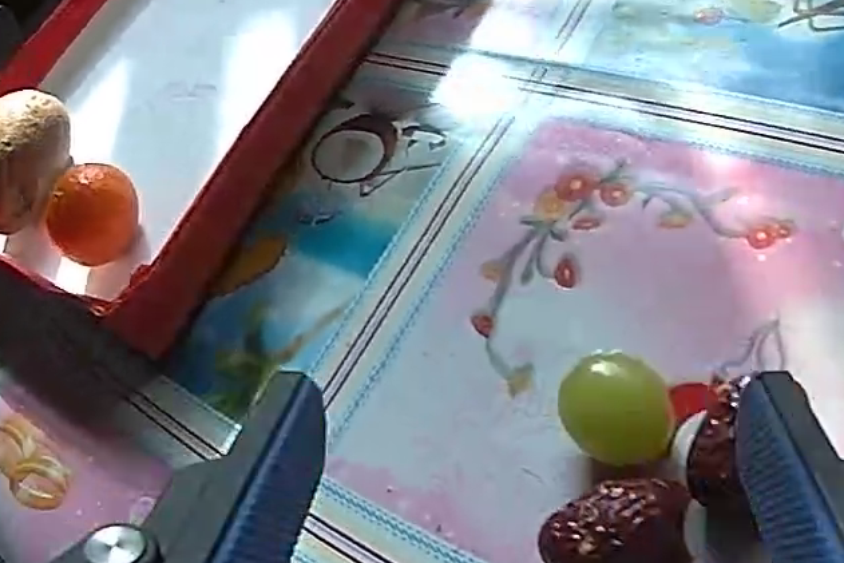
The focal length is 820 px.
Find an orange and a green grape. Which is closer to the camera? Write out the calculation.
Orange: at (94, 213), depth ≈ 25.6 cm
Green grape: at (613, 404), depth ≈ 17.0 cm
Comparison: 17.0 < 25.6
Answer: green grape
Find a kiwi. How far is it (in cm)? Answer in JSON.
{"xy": [16, 157], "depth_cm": 28.9}
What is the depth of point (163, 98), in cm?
33.1
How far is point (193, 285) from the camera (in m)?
0.241
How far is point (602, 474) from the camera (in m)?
0.180
